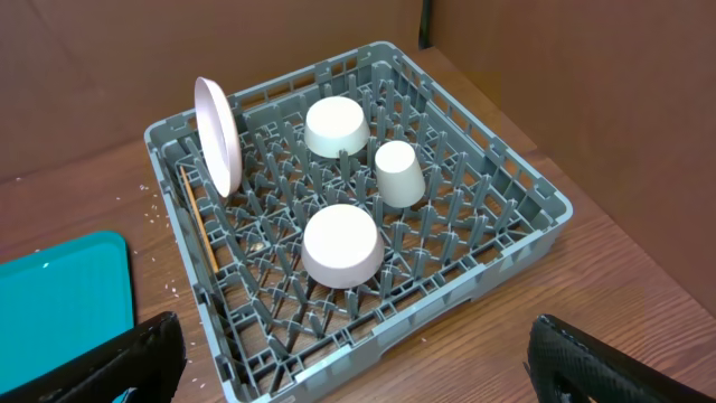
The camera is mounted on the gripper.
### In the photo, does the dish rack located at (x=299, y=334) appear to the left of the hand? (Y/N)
Y

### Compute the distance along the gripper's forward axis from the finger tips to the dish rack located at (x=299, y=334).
About 0.306 m, forward only.

